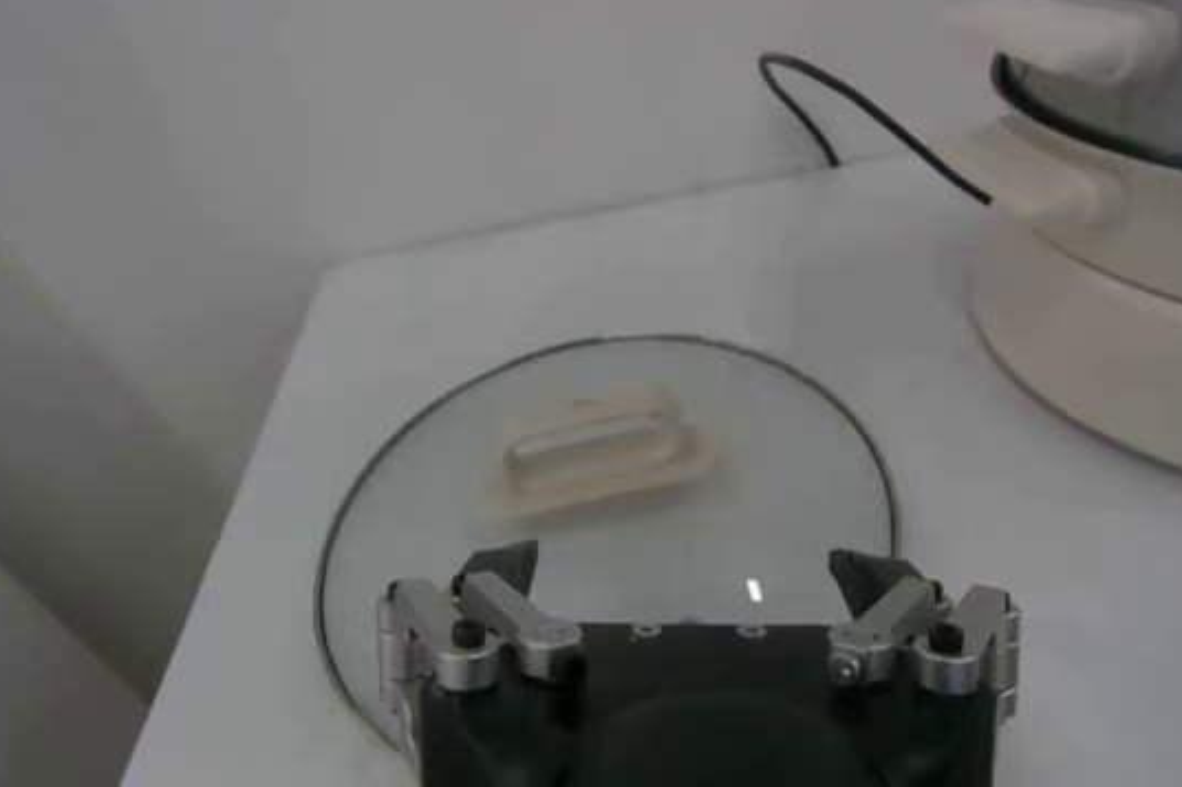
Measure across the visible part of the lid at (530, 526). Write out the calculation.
Actual span ≈ 28.2 cm
Edges: (317, 582), (870, 438)
Span in pixels = √((870 - 317)² + (582 - 438)²) = 571 px
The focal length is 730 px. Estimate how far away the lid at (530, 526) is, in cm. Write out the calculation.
Depth = focal length · actual span / span in pixels = 730 · 28.2 / 571 = 36.1 cm
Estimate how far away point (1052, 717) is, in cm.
26.1
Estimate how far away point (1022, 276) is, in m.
0.372
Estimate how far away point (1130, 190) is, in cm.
29.1
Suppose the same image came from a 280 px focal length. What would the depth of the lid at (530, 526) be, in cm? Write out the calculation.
Depth = focal length · actual span / span in pixels = 280 · 28.2 / 571 = 13.8 cm
